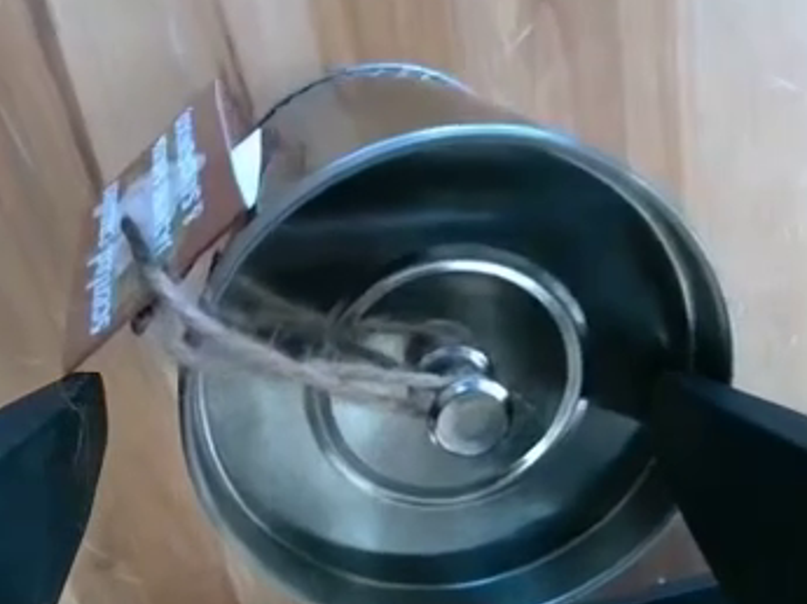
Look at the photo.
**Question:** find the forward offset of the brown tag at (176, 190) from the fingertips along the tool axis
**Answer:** 0.3 in

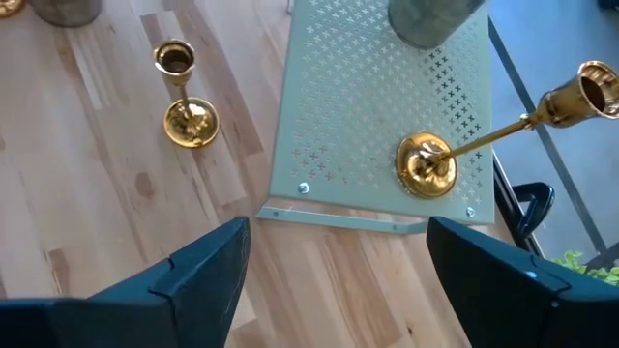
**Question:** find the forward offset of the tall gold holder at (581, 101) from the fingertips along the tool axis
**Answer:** 2.4 in

